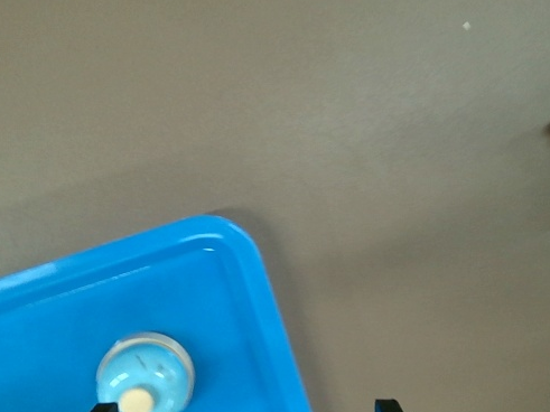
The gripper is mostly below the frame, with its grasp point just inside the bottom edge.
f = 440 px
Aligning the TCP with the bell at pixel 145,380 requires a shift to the left.
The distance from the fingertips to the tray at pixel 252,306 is 125 millimetres.
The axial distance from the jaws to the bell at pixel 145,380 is 110 millimetres.
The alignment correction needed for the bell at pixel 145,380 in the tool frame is 72 millimetres left and 36 millimetres down.
